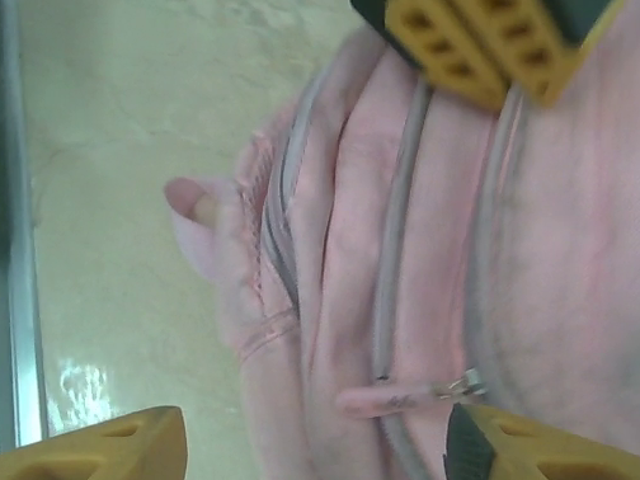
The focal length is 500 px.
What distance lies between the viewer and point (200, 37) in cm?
30.6

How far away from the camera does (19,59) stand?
0.293 meters

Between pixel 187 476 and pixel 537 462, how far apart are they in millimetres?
163

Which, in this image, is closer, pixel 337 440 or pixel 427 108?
pixel 337 440

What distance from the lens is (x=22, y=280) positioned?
0.231 metres

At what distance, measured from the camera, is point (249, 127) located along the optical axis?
276 millimetres

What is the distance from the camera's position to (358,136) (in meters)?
0.185

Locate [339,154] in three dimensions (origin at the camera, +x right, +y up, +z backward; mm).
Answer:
(7, 31, -184)

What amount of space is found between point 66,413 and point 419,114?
0.184 metres

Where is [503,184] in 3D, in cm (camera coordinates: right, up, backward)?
(5.8, 1.7, -15.9)

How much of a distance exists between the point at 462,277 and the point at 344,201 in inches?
1.84

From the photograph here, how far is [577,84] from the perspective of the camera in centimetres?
15.9

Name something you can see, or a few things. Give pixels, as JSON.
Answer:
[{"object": "bag", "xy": [573, 266]}]

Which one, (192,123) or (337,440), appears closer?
(337,440)

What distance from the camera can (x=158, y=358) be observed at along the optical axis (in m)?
0.217

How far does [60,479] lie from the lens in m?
0.072

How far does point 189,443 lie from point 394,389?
0.336 ft
